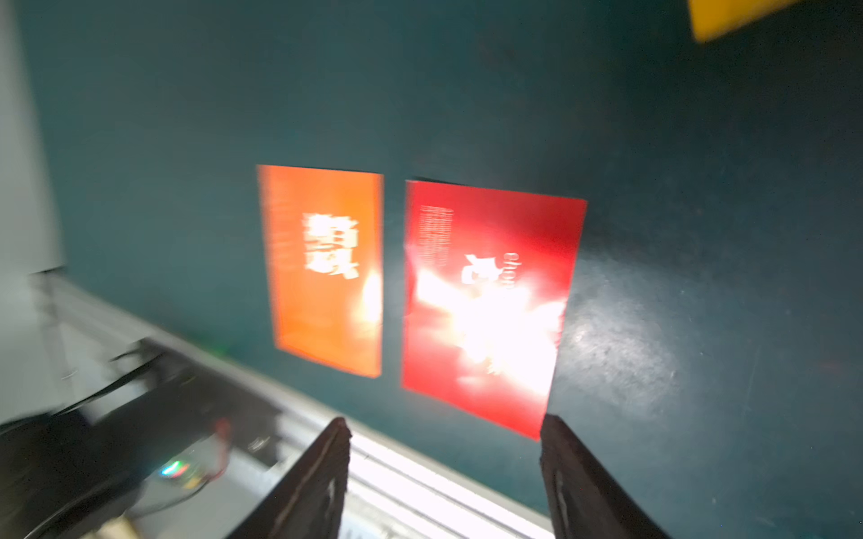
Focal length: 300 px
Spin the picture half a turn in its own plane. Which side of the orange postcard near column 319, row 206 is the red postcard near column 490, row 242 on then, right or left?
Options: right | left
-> left
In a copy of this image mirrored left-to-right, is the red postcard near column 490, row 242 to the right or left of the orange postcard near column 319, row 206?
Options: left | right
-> left
